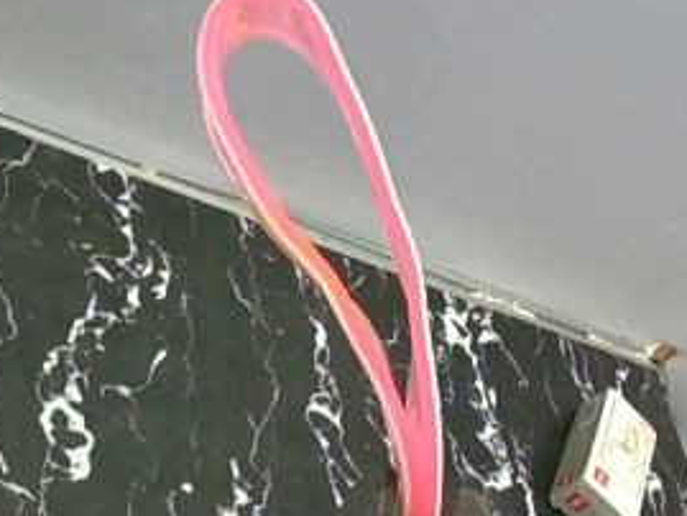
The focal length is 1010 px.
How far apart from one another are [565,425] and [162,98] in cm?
36.6

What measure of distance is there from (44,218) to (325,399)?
18.3 centimetres

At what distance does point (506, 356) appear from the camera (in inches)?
28.93

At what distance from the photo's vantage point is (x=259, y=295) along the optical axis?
60.8 cm

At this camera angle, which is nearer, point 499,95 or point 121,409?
point 121,409

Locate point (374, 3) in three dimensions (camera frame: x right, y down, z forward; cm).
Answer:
(1.8, -13.9, 57.8)

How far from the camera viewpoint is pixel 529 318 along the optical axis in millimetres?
783

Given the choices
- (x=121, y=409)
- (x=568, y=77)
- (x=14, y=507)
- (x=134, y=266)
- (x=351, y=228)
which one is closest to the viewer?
(x=14, y=507)

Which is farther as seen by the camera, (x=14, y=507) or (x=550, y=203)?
(x=550, y=203)

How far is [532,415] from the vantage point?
710 millimetres

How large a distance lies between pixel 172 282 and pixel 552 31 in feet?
0.881

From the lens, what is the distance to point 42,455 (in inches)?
18.02

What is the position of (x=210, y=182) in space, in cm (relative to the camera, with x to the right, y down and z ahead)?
(-8.1, -4.5, 63.9)

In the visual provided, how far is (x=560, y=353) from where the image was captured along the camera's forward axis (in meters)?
0.780

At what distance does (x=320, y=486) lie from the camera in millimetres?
547

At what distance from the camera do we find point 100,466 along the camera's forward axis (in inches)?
18.56

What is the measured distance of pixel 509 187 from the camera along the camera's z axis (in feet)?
2.334

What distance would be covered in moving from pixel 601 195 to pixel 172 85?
318mm

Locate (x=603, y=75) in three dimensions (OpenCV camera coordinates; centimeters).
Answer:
(16.6, -11.5, 64.0)

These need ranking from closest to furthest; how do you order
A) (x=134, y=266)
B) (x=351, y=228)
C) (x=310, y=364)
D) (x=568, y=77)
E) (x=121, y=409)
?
(x=121, y=409) < (x=134, y=266) < (x=310, y=364) < (x=568, y=77) < (x=351, y=228)

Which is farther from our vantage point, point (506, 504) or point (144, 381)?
point (506, 504)

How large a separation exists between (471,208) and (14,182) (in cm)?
31.5

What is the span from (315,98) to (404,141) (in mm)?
72
